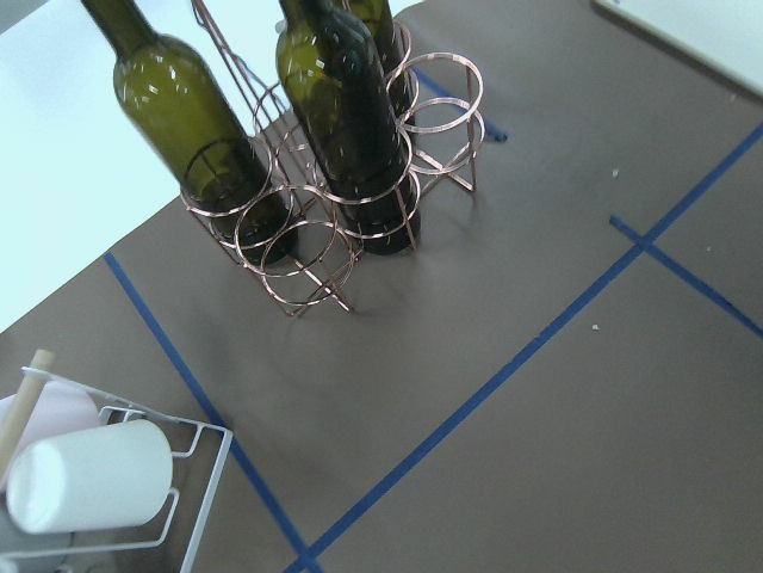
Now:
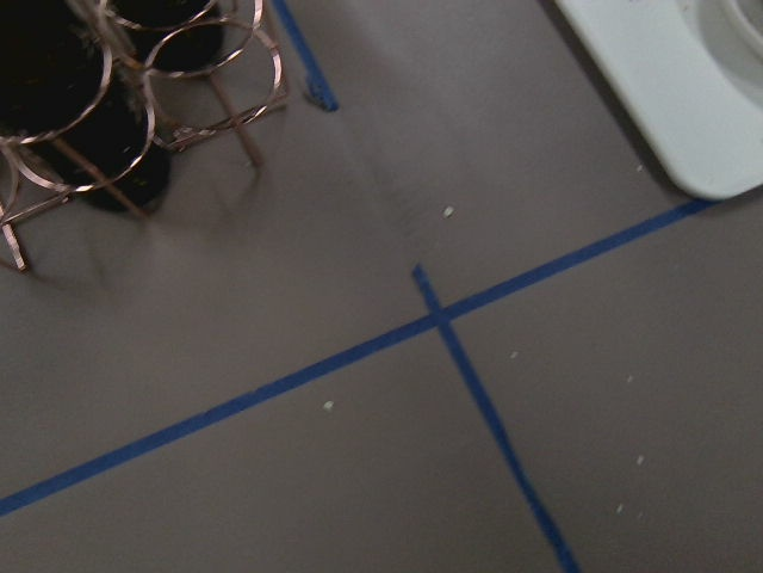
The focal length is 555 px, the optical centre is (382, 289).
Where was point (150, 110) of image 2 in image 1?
[406, 175]
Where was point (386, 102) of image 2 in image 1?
[537, 123]
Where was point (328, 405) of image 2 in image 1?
[595, 327]
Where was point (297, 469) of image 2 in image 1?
[595, 373]
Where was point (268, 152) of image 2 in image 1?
[473, 183]
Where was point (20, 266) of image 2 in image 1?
[347, 309]
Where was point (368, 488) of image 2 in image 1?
[652, 368]
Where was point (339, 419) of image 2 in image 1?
[607, 331]
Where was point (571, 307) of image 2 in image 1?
[734, 203]
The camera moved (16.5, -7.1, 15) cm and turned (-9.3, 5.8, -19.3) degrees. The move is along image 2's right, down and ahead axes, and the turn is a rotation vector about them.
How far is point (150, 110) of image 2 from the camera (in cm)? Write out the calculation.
Same point in image 1: (406, 175)
Lens distortion: small
With the camera's turn undone = (406, 175) rotated by (9.3, -5.8, 19.3) degrees = (404, 85)
Parallax in x = 404 - 150 = 254 px
Pixels from centre = 404 - 382 = 22 px
Depth = (focal length * move right - pixels from centre * move ahead) / parallax = (555 * 16.5 - 22 * 15) / 254 = (9157.5 - 330) / 254 = 8827.5 / 254 = 34.8 cm
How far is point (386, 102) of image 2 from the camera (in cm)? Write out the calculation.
Same point in image 1: (537, 123)
Lens distortion: small
With the camera's turn undone = (537, 123) rotated by (9.3, -5.8, 19.3) degrees = (548, 82)
Parallax in x = 548 - 386 = 162 px
Pixels from centre = 548 - 382 = 166 px
Depth = (focal length * move right - pixels from centre * move ahead) / parallax = (555 * 16.5 - 166 * 15) / 162 = (9157.5 - 2490) / 162 = 6667.5 / 162 = 41.2 cm
